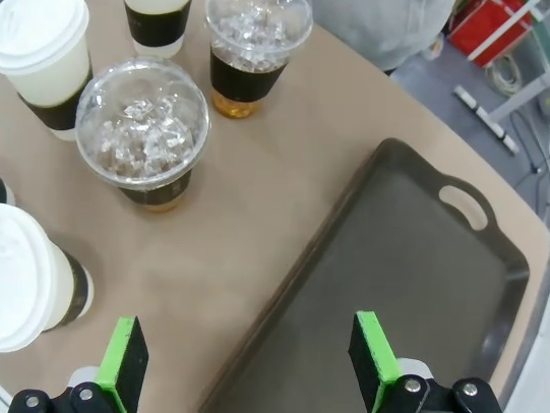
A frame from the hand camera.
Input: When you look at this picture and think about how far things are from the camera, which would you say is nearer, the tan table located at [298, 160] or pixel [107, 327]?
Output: pixel [107, 327]
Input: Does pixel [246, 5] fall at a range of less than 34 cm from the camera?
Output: yes
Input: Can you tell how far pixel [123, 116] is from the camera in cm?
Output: 20.8
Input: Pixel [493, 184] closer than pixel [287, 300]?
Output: no
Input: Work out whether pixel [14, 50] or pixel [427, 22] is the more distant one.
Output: pixel [427, 22]
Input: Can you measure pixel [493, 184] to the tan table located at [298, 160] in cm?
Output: 30.6
